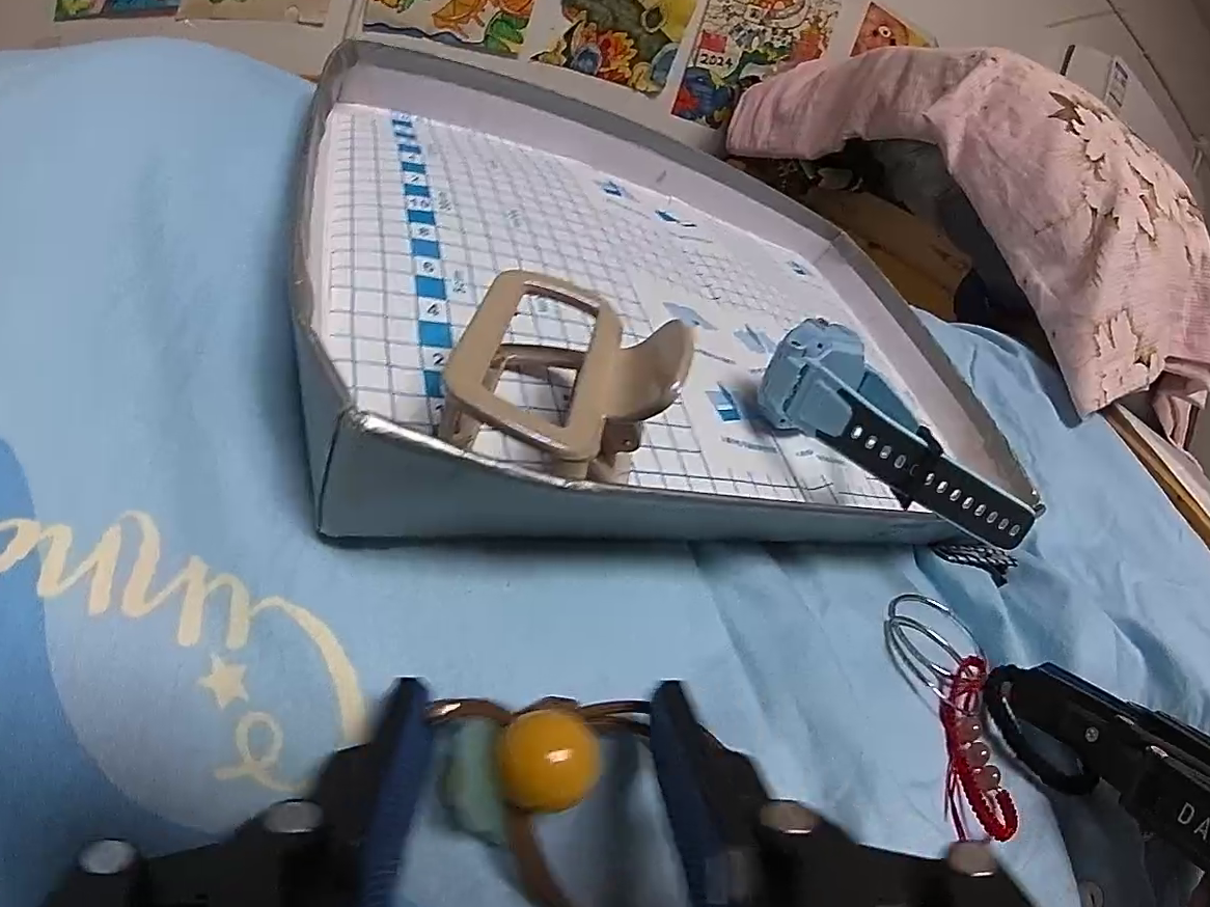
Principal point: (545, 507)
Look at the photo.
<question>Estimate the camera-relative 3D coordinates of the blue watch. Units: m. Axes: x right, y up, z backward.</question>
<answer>(0.103, 0.043, -0.189)</answer>
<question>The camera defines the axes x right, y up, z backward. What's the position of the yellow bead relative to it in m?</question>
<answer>(0.002, -0.037, -0.101)</answer>
